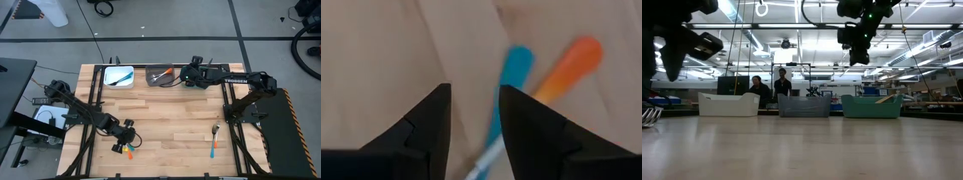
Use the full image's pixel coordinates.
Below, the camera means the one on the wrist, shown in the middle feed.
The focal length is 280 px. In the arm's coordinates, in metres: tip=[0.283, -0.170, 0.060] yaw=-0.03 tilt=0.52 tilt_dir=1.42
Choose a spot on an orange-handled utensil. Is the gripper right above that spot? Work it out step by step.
Orange-handled utensil: at (571, 69)
Where the gripper would land: (463, 99)
Gap right in the picture ≈ 0.072 m
Gap up in the picture ≈ 0.019 m
Picture right, in the arm's axes = (cos(yaw), sin(yaw)) = (cos(-0.03), sin(-0.03)) = (1.000, -0.030)
Picture up, in the arm's axes = (-sin(yaw), cos(yaw)) = (0.030, 1.000)
Move = gap right * picture right + gap up * picture up = 0.072 * (1.000, -0.030) + 0.019 * (0.030, 1.000) = (0.073, 0.017) m
Target = tip + move = (0.283, -0.170) + (0.073, 0.017) = (0.356, -0.153) m
Length of the move = sqrt(0.073^2 + 0.017^2) = 0.075 m
Lined up (within 0.02 m)? 0.075 >= 0.02, so no
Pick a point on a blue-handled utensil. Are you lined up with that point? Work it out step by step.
Blue-handled utensil: at (517, 66)
Where the gripper would land: (463, 99)
Gap right in the picture ≈ 0.036 m
Gap up in the picture ≈ 0.021 m
Picture right, in the arm's axes = (cos(yaw), sin(yaw)) = (cos(-0.03), sin(-0.03)) = (1.000, -0.030)
Picture up, in the arm's axes = (-sin(yaw), cos(yaw)) = (0.030, 1.000)
Move = gap right * picture right + gap up * picture up = 0.036 * (1.000, -0.030) + 0.021 * (0.030, 1.000) = (0.037, 0.020) m
Target = tip + move = (0.283, -0.170) + (0.037, 0.020) = (0.320, -0.150) m
Length of the move = sqrt(0.037^2 + 0.020^2) = 0.042 m
Lined up (within 0.02 m)? 0.042 >= 0.02, so no
